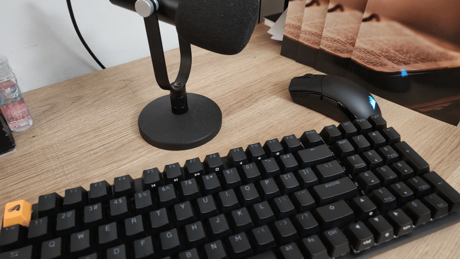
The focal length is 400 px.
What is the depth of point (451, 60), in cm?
38.2
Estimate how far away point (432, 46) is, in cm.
38.9
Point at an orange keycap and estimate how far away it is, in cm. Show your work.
Location: (17, 213)
Edges: (3, 220), (31, 205)
Size in pixels = sqrt((31 - 3)**2 + (220 - 205)**2) = 32 px
Real size ~ 2.3 cm
Depth = focal length * real size / size in pixels = 400 * 2.3 / 32 = 28.7 cm
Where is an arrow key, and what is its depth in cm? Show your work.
Location: (359, 236)
Edges: (349, 225), (369, 247)
Size in pixels = sqrt((369 - 349)**2 + (247 - 225)**2) = 30 px
Real size ~ 2.1 cm
Depth = focal length * real size / size in pixels = 400 * 2.1 / 30 = 28.0 cm
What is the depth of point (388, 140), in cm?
35.9
